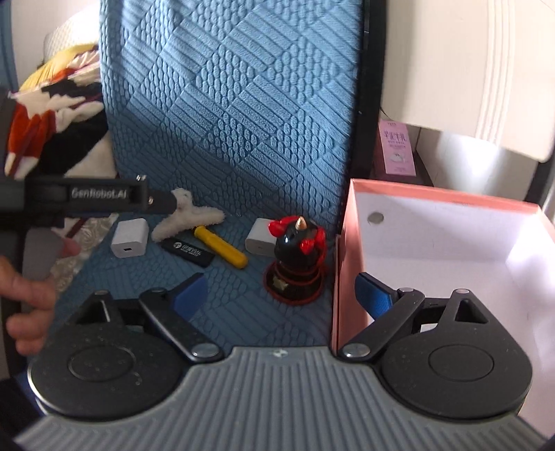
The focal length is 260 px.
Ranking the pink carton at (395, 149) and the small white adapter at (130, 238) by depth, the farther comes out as the pink carton.
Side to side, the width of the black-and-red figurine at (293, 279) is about 5 centimeters.
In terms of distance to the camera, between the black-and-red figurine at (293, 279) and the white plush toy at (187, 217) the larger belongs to the white plush toy.
